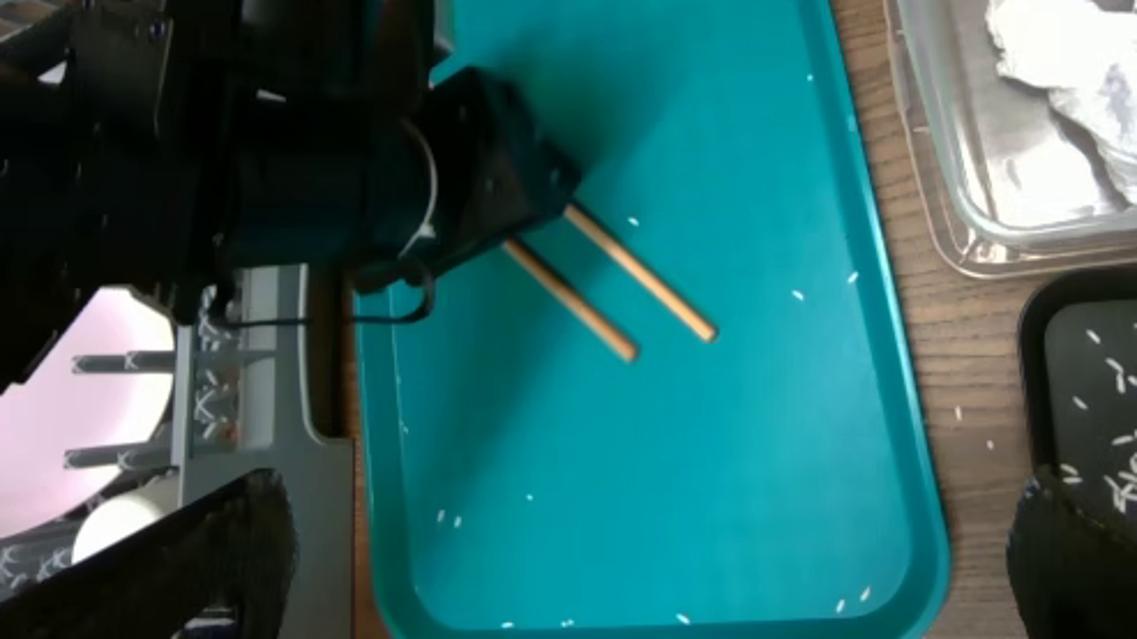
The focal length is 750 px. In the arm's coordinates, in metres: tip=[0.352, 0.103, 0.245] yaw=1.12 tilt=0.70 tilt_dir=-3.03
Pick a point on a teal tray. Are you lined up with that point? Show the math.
Teal tray: at (693, 485)
Spot straight below the gripper: (890, 401)
Offset right in the image ~ -0.091 m
Offset up in the image ~ -0.041 m
Image right, in the arm's axes = (cos(yaw), sin(yaw)) = (cos(1.12), sin(1.12)) = (0.436, 0.900)
Image up, in the arm's axes = (-sin(yaw), cos(yaw)) = (-0.900, 0.436)
Move = offset right * image right + offset up * image up = -0.091 * (0.436, 0.900) + (-0.041) * (-0.900, 0.436) = (-0.003, -0.100) m
New position = tip + move = (0.352, 0.103) + (-0.003, -0.100) = (0.349, 0.003) m
Length of the move = sqrt((-0.003)**2 + (-0.100)**2) = 0.100 m
Lined up (within 0.02 m)? 0.100 >= 0.02, so no
